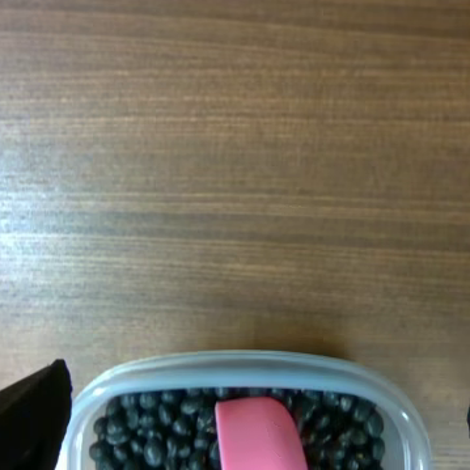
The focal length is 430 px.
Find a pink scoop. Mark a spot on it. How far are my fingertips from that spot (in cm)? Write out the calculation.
Where the fingertips would meet: pixel (276, 389), depth ≈ 9.5 cm
Pink scoop: pixel (259, 443), depth ≈ 17.8 cm
Ahead = object depth - fingertip depth = 17.8 - 9.5 = 8.3 cm
Right of the fingertips ≈ -0.7 cm
Down from the fingertips ≈ 5.3 cm
Total distance = sqrt(ahead^2 + right^2 + down^2) = sqrt(8.3^2 + (-0.7)^2 + 5.3^2) = 9.9 cm
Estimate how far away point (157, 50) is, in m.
0.245
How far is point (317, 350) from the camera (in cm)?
24.5
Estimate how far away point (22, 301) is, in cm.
25.2
